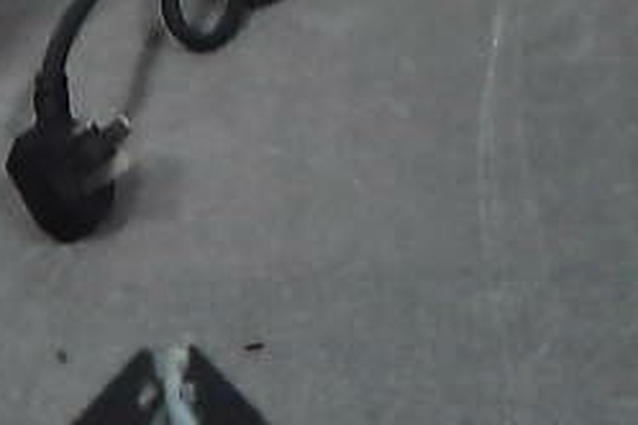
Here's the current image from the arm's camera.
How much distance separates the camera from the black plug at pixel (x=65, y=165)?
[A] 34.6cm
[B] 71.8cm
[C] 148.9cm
[A]
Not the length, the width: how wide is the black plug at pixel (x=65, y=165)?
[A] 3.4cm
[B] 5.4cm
[A]
